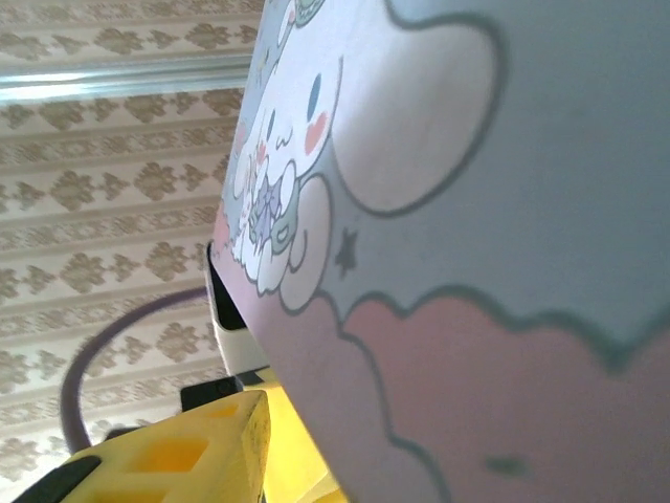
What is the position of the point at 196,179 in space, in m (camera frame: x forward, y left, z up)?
(0.726, 0.252, 0.127)

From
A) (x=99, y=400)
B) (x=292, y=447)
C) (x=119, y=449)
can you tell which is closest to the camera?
(x=119, y=449)

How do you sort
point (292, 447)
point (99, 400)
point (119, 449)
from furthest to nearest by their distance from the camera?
point (99, 400)
point (292, 447)
point (119, 449)

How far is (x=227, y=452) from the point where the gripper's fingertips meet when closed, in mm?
34

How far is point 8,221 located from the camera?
2.206 feet

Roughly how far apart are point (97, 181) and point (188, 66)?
0.833 feet

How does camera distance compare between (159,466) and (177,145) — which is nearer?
(159,466)

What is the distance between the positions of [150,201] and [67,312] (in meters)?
0.230

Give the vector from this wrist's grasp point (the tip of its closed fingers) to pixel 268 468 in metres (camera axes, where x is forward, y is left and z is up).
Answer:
(0.008, 0.018, -0.019)

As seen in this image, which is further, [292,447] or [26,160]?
[26,160]

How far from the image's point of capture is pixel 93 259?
27.18 inches

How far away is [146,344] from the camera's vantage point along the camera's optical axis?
69.5 cm

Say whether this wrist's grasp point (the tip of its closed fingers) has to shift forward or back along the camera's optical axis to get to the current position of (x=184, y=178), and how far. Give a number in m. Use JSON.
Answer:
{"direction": "forward", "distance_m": 0.630}

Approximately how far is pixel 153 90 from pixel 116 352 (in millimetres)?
459

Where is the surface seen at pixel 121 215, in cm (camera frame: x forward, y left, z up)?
(70.2, 37.4, 6.2)

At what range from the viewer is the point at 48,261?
26.71 inches

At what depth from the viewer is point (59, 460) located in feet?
2.170

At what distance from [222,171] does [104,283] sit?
0.278 m

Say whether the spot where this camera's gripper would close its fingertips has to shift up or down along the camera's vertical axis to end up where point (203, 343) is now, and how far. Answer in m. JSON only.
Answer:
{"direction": "down", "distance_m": 0.124}

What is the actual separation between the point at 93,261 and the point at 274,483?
28.15 inches

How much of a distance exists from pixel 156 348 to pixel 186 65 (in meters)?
0.491

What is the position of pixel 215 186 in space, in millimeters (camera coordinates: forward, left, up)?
(731, 220, 117)

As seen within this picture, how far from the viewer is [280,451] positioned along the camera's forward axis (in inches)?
3.95

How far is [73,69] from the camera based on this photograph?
2.192 feet

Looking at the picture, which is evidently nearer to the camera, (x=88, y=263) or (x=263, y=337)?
(x=263, y=337)

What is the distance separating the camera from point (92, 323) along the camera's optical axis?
0.684 m

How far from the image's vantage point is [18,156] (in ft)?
2.232
